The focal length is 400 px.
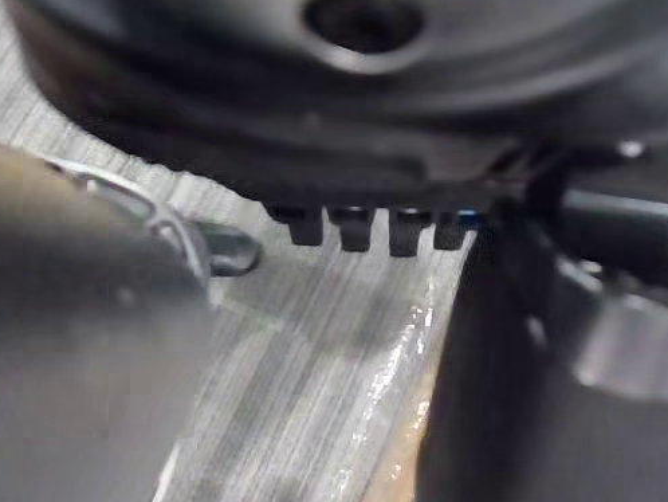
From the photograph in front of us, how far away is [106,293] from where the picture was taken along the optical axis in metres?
0.123

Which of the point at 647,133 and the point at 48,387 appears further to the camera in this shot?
the point at 48,387

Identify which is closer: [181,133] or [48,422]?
[181,133]

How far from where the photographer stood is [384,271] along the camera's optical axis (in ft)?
2.017

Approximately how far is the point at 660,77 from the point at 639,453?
0.045 meters

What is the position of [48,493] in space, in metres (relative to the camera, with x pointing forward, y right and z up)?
(0.094, -0.061, -0.052)

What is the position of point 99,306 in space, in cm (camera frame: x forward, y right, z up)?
(11.8, -6.2, -1.6)

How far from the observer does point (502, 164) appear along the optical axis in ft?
0.179

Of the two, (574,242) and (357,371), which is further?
(357,371)

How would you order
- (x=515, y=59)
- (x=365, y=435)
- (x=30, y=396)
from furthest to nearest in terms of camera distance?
(x=365, y=435) > (x=30, y=396) > (x=515, y=59)

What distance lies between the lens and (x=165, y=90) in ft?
0.178

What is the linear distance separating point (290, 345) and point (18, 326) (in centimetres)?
52.8

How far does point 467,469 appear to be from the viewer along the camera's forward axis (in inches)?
2.28

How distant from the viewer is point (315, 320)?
2.001 feet

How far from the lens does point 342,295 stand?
2.008ft

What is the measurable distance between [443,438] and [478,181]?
42mm

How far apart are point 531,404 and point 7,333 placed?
101 mm

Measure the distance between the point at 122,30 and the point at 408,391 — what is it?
62.6cm

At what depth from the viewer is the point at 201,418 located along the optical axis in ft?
1.972

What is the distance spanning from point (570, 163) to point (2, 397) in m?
0.109

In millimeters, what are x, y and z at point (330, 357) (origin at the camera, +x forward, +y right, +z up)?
(609, -3, -163)

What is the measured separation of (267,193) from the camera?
0.075 metres

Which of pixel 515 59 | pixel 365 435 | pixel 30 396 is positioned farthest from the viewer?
pixel 365 435
